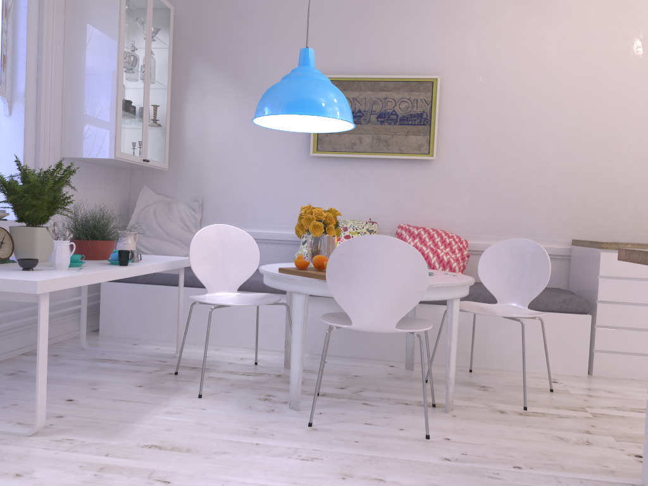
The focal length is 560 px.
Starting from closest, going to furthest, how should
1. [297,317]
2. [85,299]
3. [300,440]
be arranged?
[300,440], [297,317], [85,299]

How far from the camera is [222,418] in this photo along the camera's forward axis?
2469 millimetres

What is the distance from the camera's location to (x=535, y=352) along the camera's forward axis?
3530 mm

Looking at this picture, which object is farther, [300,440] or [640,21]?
[640,21]

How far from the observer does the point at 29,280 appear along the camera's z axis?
2.07 m

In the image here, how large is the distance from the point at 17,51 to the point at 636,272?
4.06 meters

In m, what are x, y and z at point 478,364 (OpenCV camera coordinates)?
(0.99, 0.78, 3.59)

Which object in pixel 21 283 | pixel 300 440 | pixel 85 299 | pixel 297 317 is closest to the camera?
pixel 21 283

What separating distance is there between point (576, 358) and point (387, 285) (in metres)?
1.83

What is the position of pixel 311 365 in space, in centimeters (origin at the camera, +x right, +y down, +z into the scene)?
(-8, 75, 345)

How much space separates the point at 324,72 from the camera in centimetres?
443

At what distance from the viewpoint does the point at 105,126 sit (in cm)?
372

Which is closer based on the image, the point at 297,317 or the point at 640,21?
the point at 297,317

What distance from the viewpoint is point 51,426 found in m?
2.28

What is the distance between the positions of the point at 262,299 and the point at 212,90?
87.4 inches

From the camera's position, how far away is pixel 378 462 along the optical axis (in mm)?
2095

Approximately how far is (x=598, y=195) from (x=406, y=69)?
1.71m

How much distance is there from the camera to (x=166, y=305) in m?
3.90

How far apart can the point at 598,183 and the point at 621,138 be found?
0.36 meters

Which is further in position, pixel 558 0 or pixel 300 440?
pixel 558 0

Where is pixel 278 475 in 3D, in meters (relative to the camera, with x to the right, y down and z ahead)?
(-0.16, 0.81, 1.95)

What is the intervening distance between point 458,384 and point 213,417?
1.44 metres

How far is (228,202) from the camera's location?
15.0 feet
